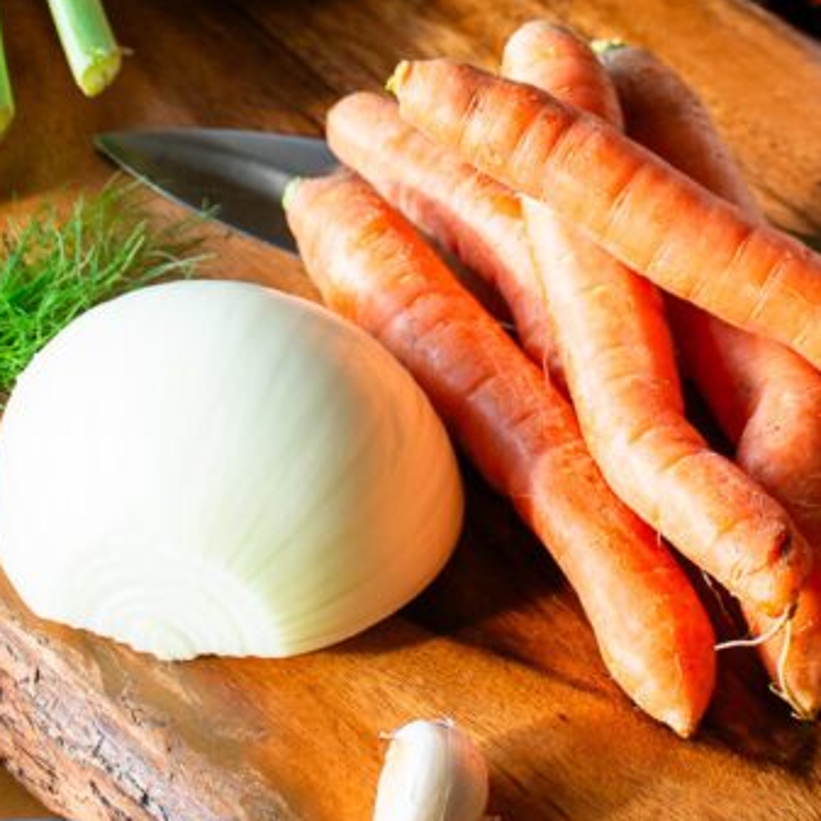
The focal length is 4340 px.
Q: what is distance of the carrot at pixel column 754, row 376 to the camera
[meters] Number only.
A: 0.862
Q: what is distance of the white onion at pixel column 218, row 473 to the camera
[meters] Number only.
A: 0.809
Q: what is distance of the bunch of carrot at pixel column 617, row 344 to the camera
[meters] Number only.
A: 0.856
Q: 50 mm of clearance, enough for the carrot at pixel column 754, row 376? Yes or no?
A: yes
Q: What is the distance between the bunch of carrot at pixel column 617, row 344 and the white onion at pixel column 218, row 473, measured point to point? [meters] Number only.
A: 0.092
